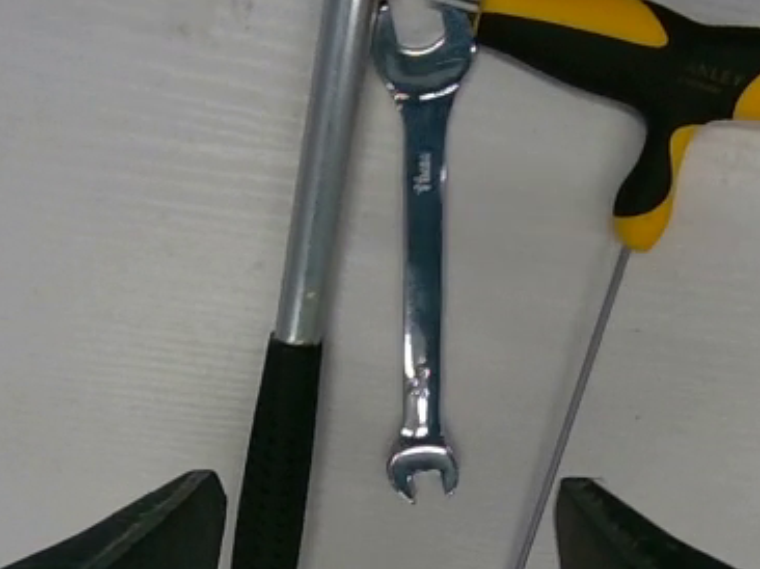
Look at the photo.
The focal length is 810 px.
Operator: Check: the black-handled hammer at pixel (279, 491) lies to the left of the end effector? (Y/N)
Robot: Y
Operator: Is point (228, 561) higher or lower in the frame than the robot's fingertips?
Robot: lower
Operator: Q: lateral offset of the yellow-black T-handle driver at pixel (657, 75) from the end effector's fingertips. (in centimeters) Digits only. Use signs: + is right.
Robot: +5.8
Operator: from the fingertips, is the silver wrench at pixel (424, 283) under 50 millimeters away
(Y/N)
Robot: N
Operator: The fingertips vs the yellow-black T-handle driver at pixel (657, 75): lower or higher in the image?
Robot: lower
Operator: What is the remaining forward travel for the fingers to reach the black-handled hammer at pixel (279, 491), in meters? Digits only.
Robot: 0.042
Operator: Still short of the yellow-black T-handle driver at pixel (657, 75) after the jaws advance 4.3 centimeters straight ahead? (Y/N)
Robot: Y
